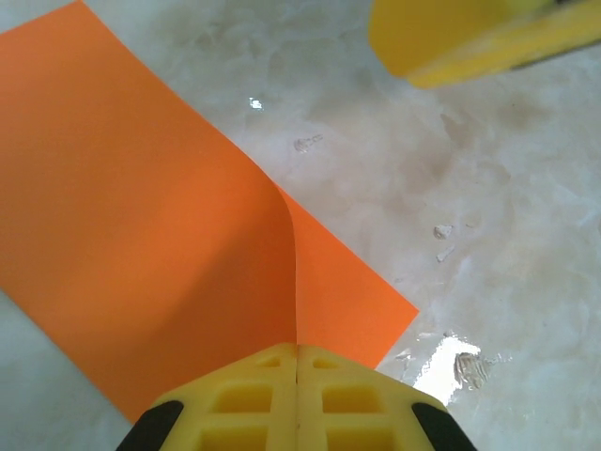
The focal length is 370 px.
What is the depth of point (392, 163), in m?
0.17
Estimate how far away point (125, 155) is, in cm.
14.5
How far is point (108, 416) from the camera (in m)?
0.12
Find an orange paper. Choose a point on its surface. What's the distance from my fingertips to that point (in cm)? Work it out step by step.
Where the fingertips would meet: at (297, 363), depth ≈ 9.4 cm
Orange paper: at (157, 256), depth ≈ 13.6 cm
Ahead = object depth - fingertip depth = 13.6 - 9.4 = 4.2 cm
Right of the fingertips ≈ -5.1 cm
Down from the fingertips ≈ -2.4 cm
Distance = sqrt(ahead^2 + right^2 + down^2) = sqrt(4.2^2 + (-5.1)^2 + (-2.4)^2) = 7.0 cm
